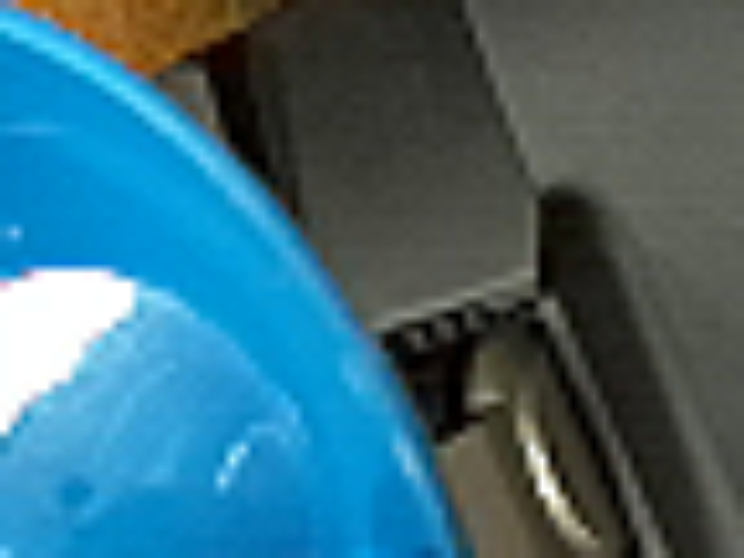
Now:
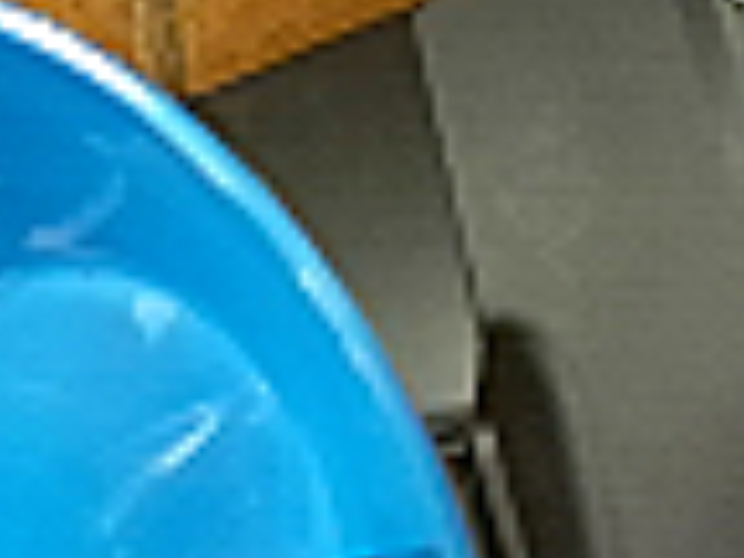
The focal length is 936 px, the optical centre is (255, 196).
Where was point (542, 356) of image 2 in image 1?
[596, 219]
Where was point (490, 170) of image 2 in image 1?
[524, 54]
